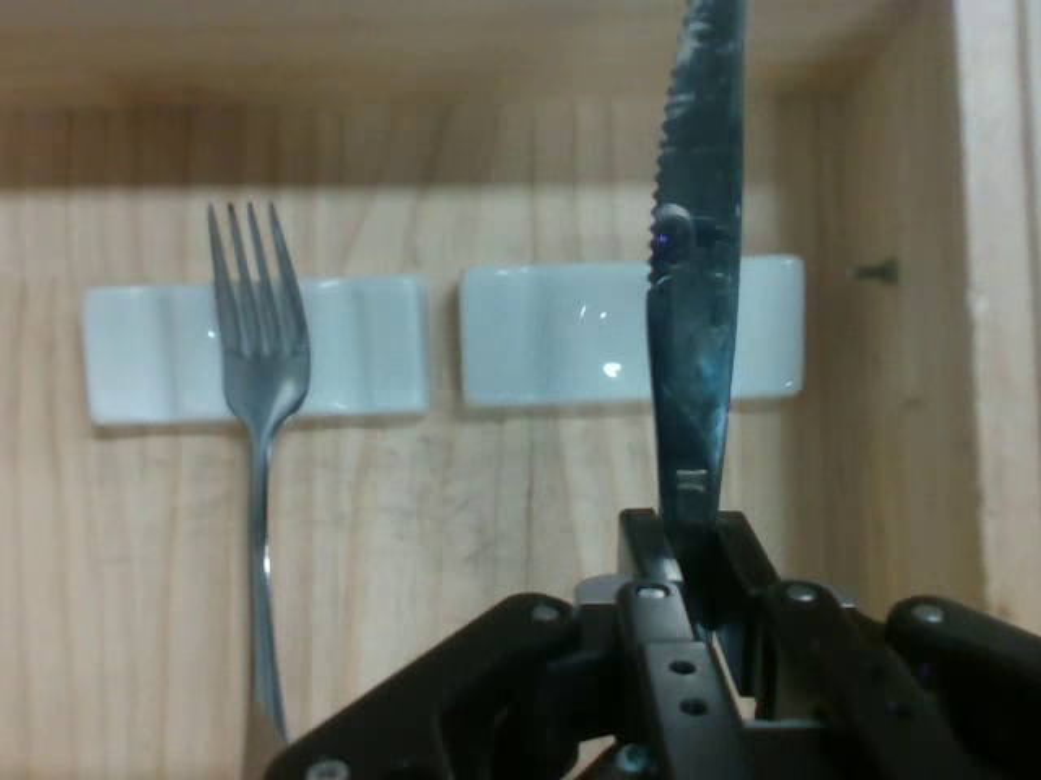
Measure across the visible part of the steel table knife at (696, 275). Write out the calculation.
True size ~ 1.6 cm
Opposite edges: (650, 273), (739, 278)
Apparent size = sqrt((739 - 650)**2 + (278 - 273)**2) = 89 px
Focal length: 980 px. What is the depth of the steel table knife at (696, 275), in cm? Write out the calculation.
Depth = focal length * true size / apparent size = 980 * 1.6 / 89 = 17.6 cm
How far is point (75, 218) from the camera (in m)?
0.333
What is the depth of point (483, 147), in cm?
33.1
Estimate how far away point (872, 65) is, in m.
0.292
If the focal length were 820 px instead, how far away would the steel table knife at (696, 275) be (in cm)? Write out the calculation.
Depth = focal length * true size / apparent size = 820 * 1.6 / 89 = 14.7 cm
